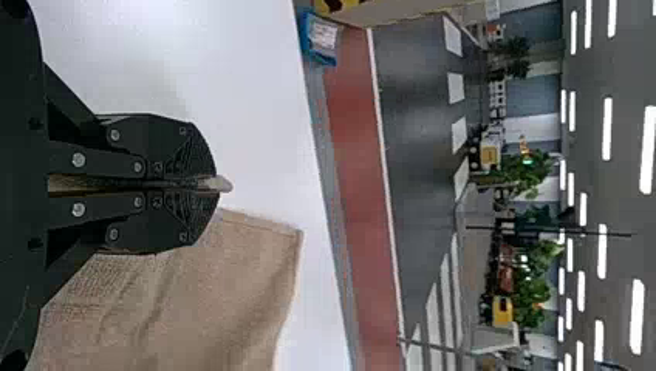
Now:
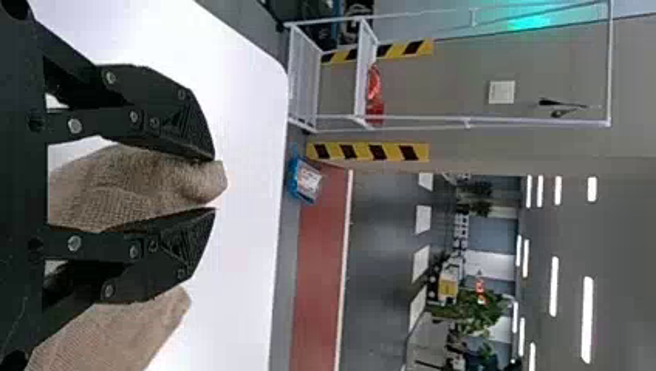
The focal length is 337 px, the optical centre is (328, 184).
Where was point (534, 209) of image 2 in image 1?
[581, 52]
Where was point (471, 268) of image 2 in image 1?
[512, 135]
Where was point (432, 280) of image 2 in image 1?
[473, 151]
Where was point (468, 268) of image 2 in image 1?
[508, 136]
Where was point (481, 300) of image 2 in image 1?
[527, 160]
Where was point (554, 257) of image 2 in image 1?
[607, 98]
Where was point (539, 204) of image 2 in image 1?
[587, 44]
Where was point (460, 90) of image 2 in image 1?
out of view
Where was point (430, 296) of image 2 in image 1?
[473, 166]
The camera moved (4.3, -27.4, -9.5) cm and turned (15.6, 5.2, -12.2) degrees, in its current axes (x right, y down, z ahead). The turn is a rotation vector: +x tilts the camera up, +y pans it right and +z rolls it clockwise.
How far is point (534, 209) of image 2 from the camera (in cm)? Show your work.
In image 1: (581, 52)
Lens distortion: small
Without the rotation = (581, 52) rotated by (-15.6, -5.2, 12.2) degrees = (537, 200)
Disparity in y = 200 − 209 = -9 px, too small to triangulate
Depth ≈ 993.5 cm
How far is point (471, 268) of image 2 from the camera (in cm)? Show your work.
In image 1: (512, 135)
Lens distortion: small
Without the rotation = (512, 135) rotated by (-15.6, -5.2, 12.2) degrees = (472, 263)
Disparity in y = 263 − 268 = -5 px, too small to triangulate
Depth ≈ 1327.0 cm
